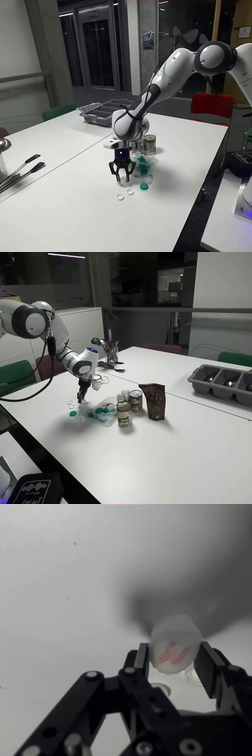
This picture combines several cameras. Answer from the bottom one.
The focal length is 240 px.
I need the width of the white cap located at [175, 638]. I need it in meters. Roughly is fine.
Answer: The true width of the white cap located at [175, 638] is 0.03 m.
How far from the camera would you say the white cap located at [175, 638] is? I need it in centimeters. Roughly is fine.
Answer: The white cap located at [175, 638] is at a depth of 16 cm.
